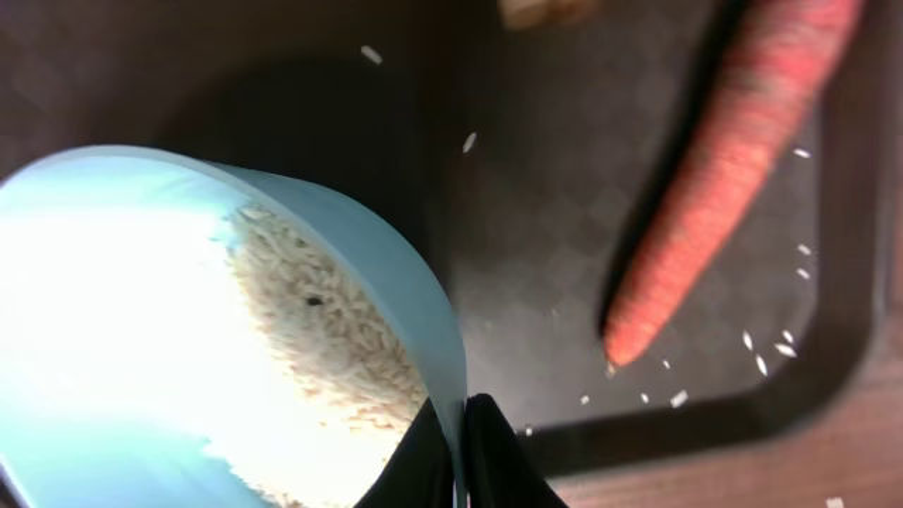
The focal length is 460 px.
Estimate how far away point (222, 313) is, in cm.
14.1
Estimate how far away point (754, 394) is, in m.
0.167
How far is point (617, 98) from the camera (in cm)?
14.6
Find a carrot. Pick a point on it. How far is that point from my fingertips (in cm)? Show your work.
Where the fingertips would meet: pixel (450, 417), depth ≈ 9.5 cm
Carrot: pixel (779, 61), depth ≈ 12.3 cm
Ahead = object depth - fingertip depth = 12.3 - 9.5 = 2.8 cm
Right of the fingertips ≈ 8.9 cm
Down from the fingertips ≈ -8.6 cm
Straight-line distance = sqrt(ahead^2 + right^2 + down^2) = sqrt(2.8^2 + 8.9^2 + (-8.6)^2) = 12.7 cm
